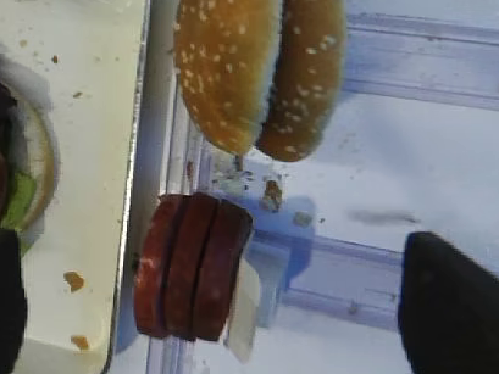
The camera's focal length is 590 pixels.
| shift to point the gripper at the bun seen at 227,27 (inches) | 0.2 right and 1.2 up |
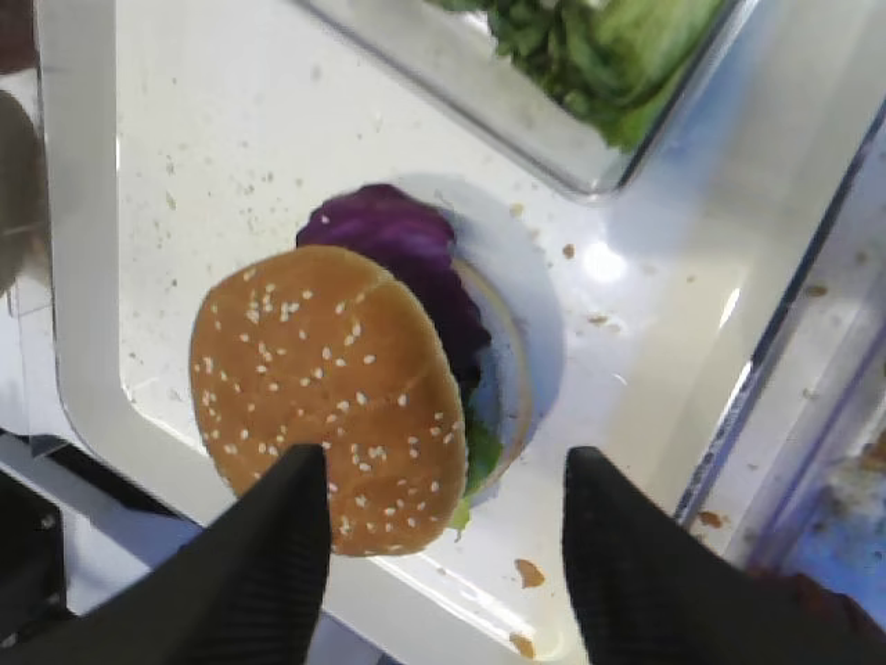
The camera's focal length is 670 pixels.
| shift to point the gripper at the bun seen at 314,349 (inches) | 1.3 left and 0.2 up |
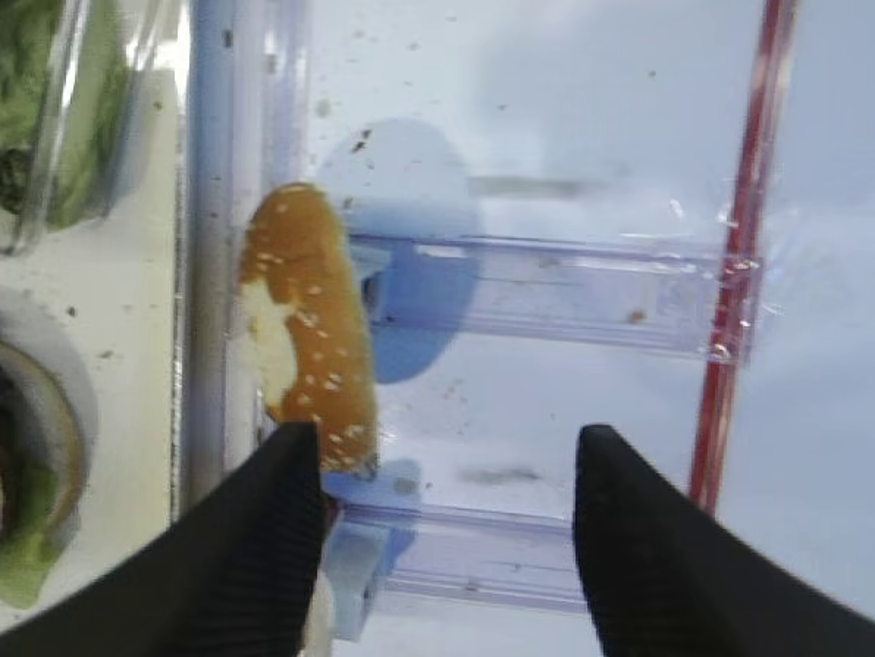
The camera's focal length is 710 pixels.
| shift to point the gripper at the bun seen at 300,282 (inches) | 1.5 left and 0.2 up |
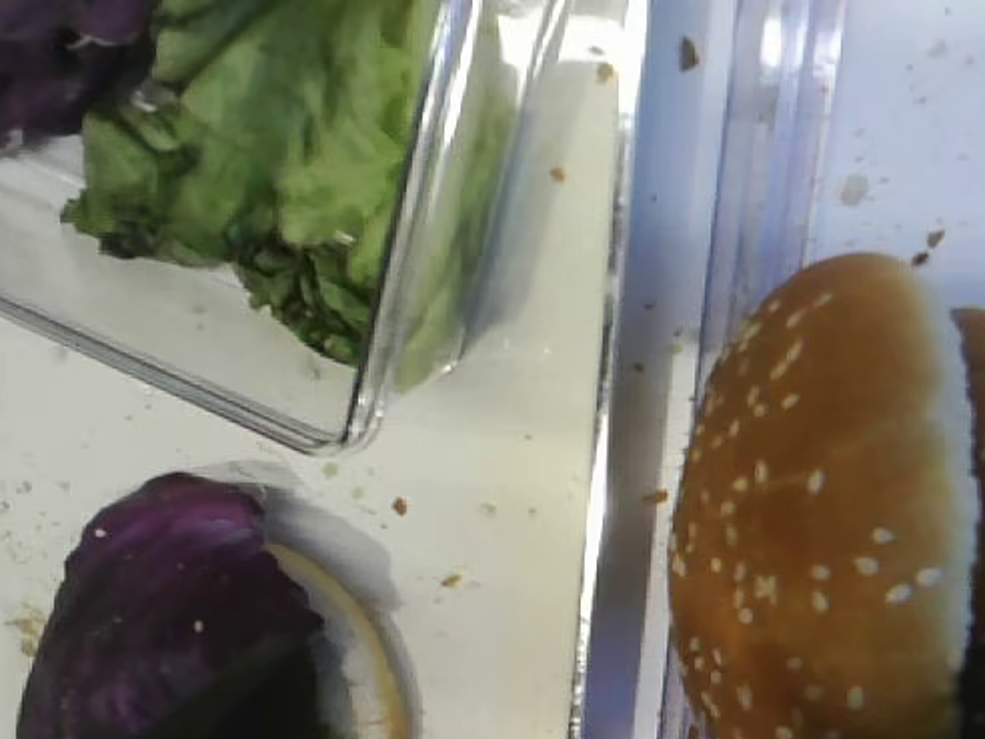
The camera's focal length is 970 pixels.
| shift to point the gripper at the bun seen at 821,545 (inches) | 0.9 right and 0.8 up |
